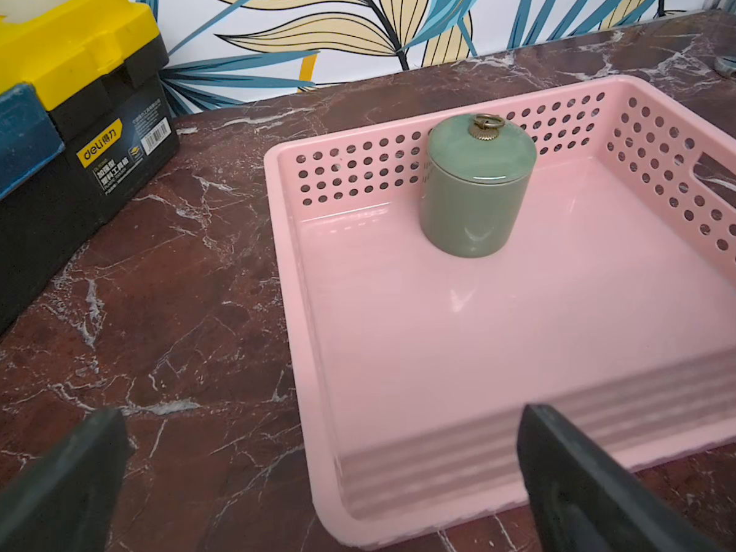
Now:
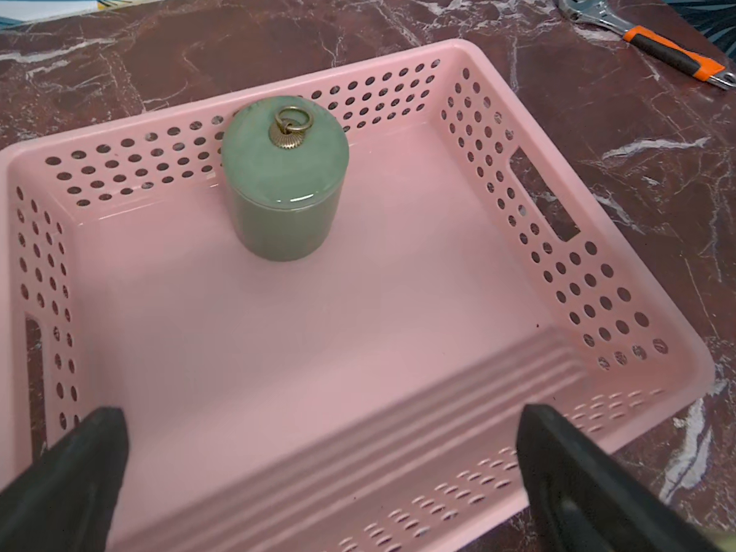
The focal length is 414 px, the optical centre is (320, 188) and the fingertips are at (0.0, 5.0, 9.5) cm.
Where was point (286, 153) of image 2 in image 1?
[484, 143]
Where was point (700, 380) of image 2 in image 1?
out of view
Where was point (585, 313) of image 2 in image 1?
out of view
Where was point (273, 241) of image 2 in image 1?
[471, 225]
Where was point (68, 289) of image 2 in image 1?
[301, 259]
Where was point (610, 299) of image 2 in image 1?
out of view
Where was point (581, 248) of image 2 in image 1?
out of view
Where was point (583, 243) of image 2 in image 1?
out of view
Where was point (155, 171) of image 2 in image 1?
[363, 178]
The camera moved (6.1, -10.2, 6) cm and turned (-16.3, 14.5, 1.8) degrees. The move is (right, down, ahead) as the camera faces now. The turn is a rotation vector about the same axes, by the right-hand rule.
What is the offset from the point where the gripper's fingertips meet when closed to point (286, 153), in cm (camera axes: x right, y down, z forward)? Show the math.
In image 1: (484, 143)
Lens distortion: small
Without the rotation = (484, 143) rotated by (16.3, -14.5, -1.8) degrees = (375, 20)
Shift in y = 20 - 153 = -133 px
Pixels from centre = 20 - 188 = -168 px
Depth = (focal length * move down - pixels from centre * move ahead) / shift = (414 * (-10.2) - (-168) * 6) / (-133) = (-4222.8 - (-1008)) / (-133) = -3214.8 / (-133) = 24.2 cm
Right of the camera = (x - centre x) * depth / focal length = (286 - 320) * 24.2 / 414 = -2.0 cm
Down from the camera = (y - centre y) * depth / focal length = (153 - 188) * 24.2 / 414 = -2.0 cm
Offset = (right, down, depth) - fingertips = (-2.0, -2.0, 24.2) - (0.0, 5.0, 9.5) = (-2.0, -7.0, 14.7) cm
Between the fingers? no
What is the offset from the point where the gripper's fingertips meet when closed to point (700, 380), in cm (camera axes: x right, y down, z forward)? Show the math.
In image 1: out of view, so can't triangulate
Estimated depth: about 21.4 cm
Right of the camera: about 19.7 cm
Down from the camera: about 9.3 cm
Offset = (right, down, depth) - fingertips = (19.7, 9.3, 21.4) - (0.0, 5.0, 9.5) = (19.7, 4.3, 11.9) cm
Between the fingers? no
